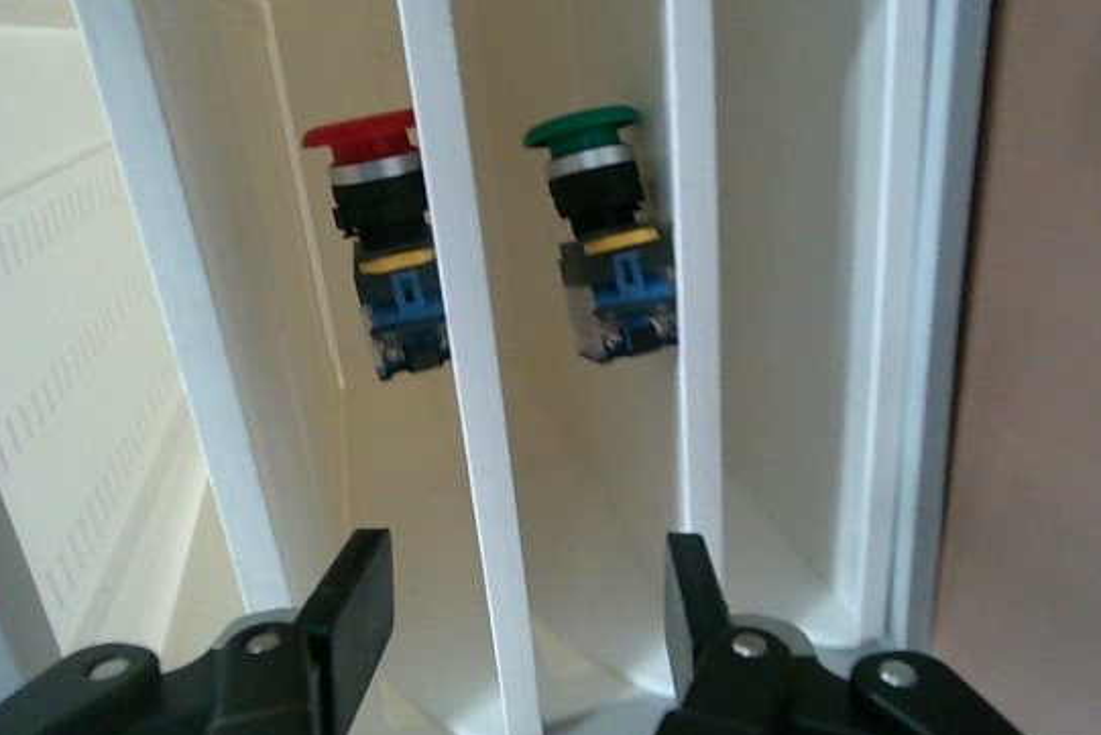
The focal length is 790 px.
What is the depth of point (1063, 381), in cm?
21.5
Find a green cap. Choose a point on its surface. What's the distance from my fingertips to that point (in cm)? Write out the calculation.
Where the fingertips would meet: at (524, 598), depth ≈ 16.4 cm
Green cap: at (583, 129), depth ≈ 23.9 cm
Forward = object depth - fingertip depth = 23.9 - 16.4 = 7.5 cm
Right of the fingertips ≈ 1.3 cm
Down from the fingertips ≈ -11.4 cm
Distance = √(forward² + right² + down²) = √(7.5² + 1.3² + (-11.4)²) = 13.7 cm
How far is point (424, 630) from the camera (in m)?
0.279
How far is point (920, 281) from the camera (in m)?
0.243
